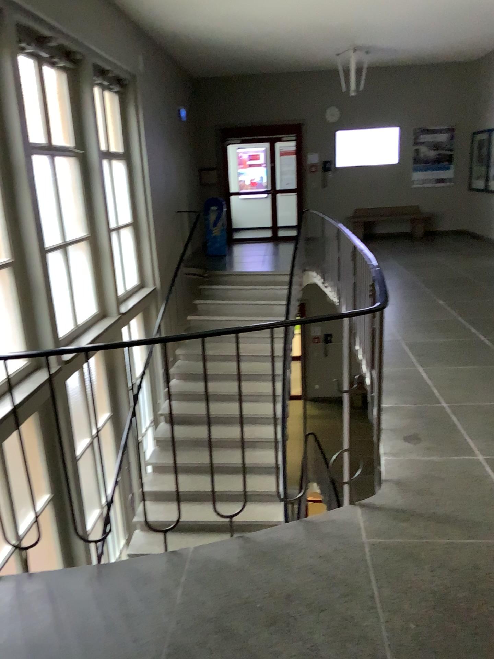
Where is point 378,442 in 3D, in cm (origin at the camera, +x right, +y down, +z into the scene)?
(74, 68, 306)

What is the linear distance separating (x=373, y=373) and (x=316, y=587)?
165 cm

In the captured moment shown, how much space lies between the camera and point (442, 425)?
3.25 meters

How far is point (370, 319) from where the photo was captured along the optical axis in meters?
3.45

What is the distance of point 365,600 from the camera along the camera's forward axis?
1.94 meters

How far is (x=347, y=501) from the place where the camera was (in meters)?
2.51

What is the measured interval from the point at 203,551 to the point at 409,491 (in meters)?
1.02

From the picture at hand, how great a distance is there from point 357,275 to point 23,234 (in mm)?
2637

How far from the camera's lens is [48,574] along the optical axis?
213cm

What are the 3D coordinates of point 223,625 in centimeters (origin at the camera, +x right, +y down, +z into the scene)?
(-8, 103, 186)

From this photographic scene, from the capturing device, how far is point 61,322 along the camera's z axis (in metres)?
4.73

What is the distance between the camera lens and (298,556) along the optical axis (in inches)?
85.7

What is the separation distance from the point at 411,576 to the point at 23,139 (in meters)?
3.89

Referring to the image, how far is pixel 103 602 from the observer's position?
1.98 metres

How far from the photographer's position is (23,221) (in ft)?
13.9

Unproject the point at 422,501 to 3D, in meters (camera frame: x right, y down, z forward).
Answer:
(0.81, 0.82, 2.49)
